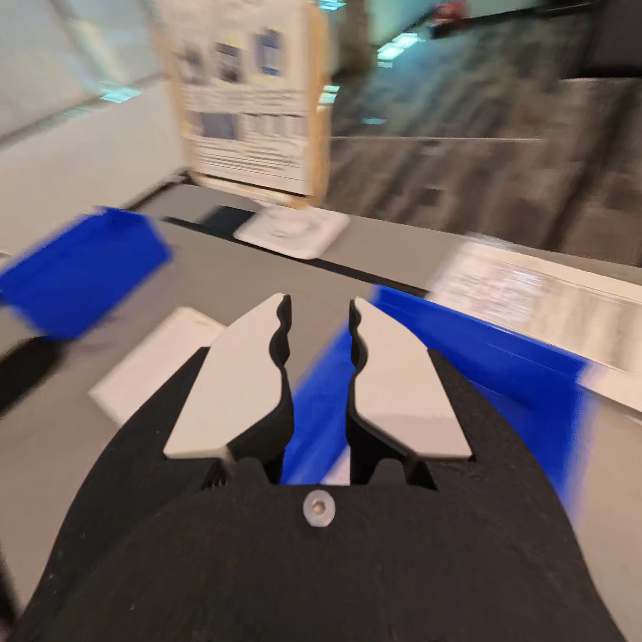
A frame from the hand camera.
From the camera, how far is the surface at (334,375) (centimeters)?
31.6
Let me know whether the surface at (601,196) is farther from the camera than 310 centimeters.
no
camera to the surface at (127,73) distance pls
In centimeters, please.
242.2
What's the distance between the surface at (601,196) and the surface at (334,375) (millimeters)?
2133
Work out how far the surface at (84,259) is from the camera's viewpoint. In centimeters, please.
65.5
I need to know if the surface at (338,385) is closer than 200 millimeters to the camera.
no
